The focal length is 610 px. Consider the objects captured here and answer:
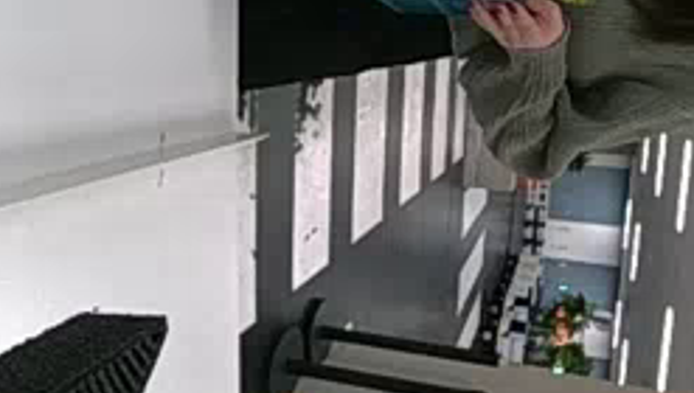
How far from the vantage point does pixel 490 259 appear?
1008.6 centimetres

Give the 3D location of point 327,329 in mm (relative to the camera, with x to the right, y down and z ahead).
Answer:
(-87, 645, 3060)

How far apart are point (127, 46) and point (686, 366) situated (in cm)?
804.6

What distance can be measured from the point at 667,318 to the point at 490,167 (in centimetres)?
384.3

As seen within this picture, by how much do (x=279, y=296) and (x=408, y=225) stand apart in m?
2.143

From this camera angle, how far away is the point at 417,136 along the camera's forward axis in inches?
179.13

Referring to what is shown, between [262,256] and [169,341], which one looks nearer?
[169,341]

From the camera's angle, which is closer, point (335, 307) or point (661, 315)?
point (335, 307)

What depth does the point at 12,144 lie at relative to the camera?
46.5cm

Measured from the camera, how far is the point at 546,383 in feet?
9.729

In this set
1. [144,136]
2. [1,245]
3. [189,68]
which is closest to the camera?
[1,245]

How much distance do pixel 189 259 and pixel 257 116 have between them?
65.94 inches

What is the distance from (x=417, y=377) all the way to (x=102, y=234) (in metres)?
2.828

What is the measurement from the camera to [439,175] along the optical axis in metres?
5.502

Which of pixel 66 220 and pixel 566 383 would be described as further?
pixel 566 383

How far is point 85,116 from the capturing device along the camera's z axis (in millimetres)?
528

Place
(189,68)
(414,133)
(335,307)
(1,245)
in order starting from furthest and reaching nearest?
(414,133)
(335,307)
(189,68)
(1,245)

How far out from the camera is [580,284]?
14739 mm

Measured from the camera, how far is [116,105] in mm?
561

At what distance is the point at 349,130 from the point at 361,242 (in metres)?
0.728

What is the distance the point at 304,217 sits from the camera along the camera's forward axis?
280.9cm

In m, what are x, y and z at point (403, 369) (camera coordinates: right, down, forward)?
(0.300, 0.893, 3.245)

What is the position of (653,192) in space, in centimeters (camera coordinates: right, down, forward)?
(548.2, -6.6, 1052.6)
